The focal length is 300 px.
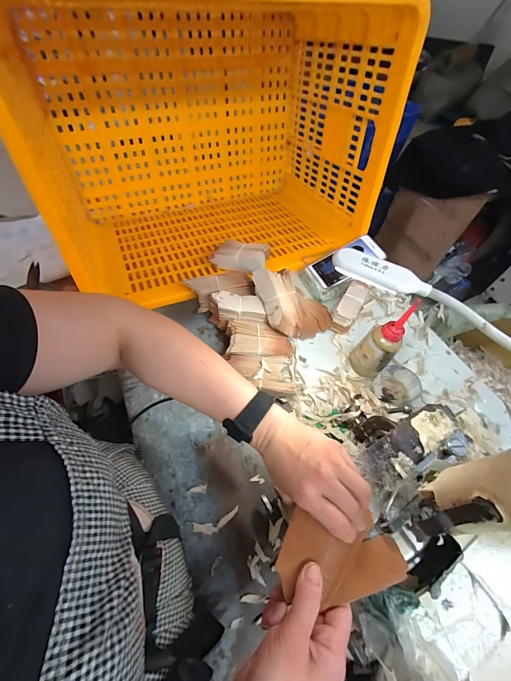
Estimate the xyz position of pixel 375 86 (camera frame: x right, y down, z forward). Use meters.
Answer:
(0.220, -0.467, 0.551)

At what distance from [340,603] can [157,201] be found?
0.88m

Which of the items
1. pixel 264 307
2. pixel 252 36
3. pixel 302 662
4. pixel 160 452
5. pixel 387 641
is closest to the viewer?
pixel 302 662

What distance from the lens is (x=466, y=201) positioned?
1.33 m

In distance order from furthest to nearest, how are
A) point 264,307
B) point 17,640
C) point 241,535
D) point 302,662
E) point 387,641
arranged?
point 264,307 > point 241,535 > point 387,641 > point 302,662 > point 17,640

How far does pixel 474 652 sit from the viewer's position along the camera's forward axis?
0.861 ft

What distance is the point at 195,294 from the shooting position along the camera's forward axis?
0.61 metres

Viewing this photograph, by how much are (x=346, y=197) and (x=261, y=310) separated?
0.38m

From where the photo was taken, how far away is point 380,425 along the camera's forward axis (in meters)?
0.43

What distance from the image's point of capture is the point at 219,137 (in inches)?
30.67

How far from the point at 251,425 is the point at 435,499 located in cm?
17.4

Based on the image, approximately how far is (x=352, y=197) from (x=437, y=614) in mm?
711

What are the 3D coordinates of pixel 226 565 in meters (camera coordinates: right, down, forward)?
(-0.038, 0.294, 0.392)

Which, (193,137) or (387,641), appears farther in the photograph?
(193,137)

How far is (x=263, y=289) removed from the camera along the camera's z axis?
0.53 meters

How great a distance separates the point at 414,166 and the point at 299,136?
106.8 cm

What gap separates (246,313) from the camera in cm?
54.8

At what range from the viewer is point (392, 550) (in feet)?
0.98

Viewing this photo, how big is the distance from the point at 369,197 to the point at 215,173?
42.8 cm

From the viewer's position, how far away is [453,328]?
86.5cm

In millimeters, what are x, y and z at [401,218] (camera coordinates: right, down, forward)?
(749, -625, 1538)

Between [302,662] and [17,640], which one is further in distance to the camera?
[302,662]

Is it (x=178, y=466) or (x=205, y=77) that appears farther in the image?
(x=205, y=77)
